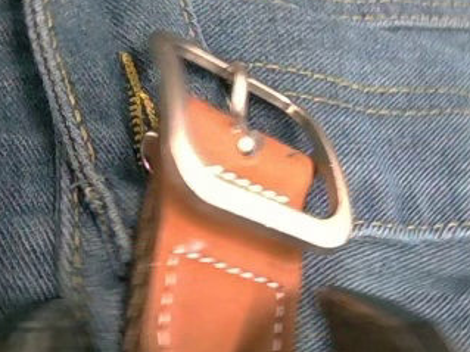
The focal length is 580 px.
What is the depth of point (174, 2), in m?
0.131
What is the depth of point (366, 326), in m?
0.083
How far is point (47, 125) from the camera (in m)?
0.106
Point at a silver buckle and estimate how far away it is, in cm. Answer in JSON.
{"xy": [326, 233], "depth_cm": 10.8}
